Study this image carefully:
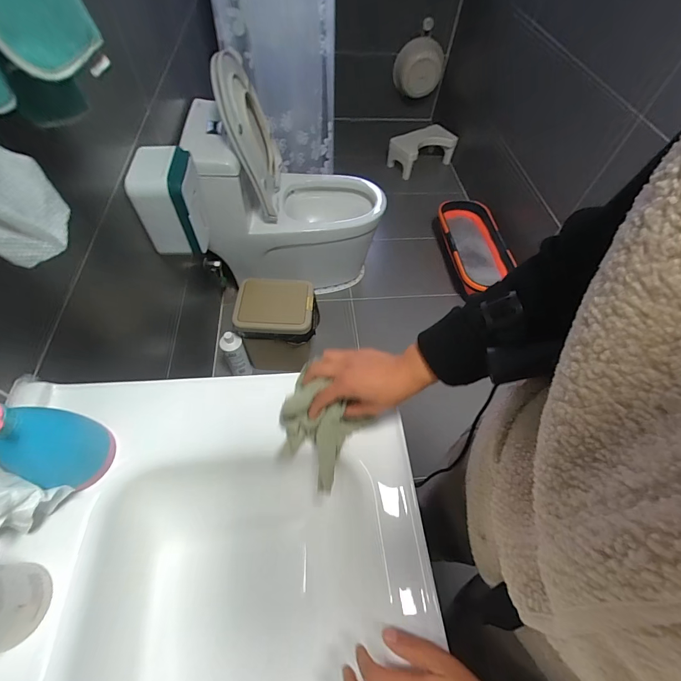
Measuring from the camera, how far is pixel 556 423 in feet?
0.624

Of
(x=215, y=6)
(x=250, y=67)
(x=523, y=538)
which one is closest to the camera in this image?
(x=523, y=538)

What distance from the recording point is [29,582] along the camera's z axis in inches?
13.10

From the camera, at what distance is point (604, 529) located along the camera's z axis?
5.78 inches

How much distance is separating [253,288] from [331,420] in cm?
81.4

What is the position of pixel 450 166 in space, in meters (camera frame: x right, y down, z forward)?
(0.741, -1.174, 2.327)

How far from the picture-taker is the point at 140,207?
0.776 m

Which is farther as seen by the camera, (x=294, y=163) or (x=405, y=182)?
(x=405, y=182)

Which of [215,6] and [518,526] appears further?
[215,6]

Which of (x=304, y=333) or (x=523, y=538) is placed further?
(x=304, y=333)

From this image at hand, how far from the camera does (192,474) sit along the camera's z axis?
1.504 feet

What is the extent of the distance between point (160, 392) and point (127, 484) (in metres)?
0.120

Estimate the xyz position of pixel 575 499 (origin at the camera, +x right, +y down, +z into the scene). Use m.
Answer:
(0.114, 0.078, 0.168)

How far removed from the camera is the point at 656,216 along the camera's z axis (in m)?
0.160

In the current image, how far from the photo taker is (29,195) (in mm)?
333

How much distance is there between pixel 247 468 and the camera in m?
0.473

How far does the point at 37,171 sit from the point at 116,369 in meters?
0.726

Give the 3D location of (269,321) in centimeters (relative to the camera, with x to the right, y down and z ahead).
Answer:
(-23.1, -6.2, 112.1)

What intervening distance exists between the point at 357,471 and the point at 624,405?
352 mm

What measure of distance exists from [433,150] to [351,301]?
1.376 metres

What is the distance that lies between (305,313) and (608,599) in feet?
3.442

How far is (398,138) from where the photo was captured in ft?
7.170

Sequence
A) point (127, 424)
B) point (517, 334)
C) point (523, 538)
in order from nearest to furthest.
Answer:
point (523, 538) < point (517, 334) < point (127, 424)
